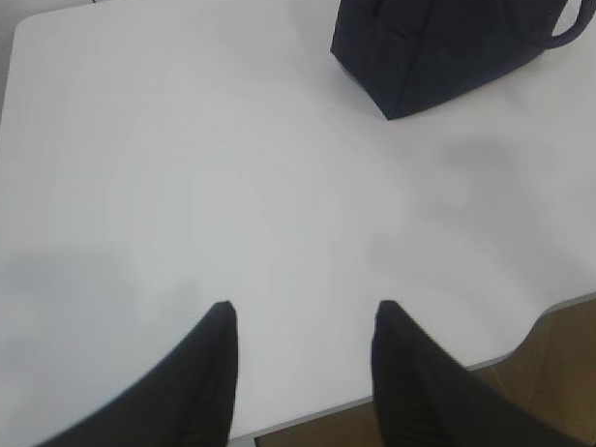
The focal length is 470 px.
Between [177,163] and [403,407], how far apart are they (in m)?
0.431

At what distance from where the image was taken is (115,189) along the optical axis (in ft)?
1.546

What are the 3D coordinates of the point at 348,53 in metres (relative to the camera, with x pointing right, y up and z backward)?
(0.055, 0.185, -0.514)

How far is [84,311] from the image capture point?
39.8cm

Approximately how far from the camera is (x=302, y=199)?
0.453 metres

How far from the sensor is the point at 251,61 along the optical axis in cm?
57.6

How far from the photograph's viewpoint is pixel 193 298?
1.311 ft

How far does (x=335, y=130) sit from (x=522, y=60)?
0.672 feet

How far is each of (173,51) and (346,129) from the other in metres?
0.255

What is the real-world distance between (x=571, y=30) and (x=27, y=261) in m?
0.513

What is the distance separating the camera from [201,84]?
0.556 m

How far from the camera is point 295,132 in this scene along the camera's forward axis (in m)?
0.504

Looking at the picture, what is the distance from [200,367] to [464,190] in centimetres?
40.6

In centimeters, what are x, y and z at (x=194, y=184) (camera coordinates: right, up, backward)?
(-10.2, 3.9, -47.0)

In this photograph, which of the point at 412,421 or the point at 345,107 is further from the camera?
the point at 345,107

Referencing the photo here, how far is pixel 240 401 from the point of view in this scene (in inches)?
13.84

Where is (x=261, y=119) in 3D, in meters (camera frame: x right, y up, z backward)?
(-0.040, 0.114, -0.517)

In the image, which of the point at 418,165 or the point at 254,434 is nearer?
the point at 254,434

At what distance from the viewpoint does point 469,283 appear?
395 millimetres

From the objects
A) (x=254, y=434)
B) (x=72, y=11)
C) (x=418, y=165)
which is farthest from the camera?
(x=72, y=11)

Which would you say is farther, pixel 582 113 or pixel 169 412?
pixel 582 113

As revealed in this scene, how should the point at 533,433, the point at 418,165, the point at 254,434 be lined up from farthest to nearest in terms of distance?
the point at 418,165 > the point at 254,434 > the point at 533,433

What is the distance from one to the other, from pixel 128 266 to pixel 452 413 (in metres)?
0.388
